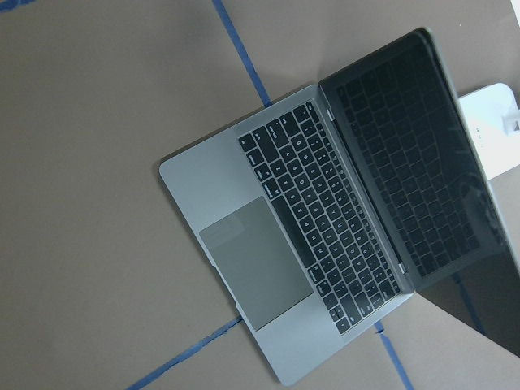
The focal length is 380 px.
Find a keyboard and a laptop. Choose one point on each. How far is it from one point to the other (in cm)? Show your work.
Keyboard: at (293, 160), depth ≈ 44.9 cm
Laptop: at (340, 201), depth ≈ 46.8 cm
Gap across the image ≈ 7.6 cm
Depth gap = 46.8 − 44.9 = 1.9 cm
Distance = √(gap across the image² + depth gap²) = √(7.6² + 1.9²) = 7.8 cm
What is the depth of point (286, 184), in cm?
44.8
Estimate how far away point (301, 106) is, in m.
0.447
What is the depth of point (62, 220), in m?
0.382
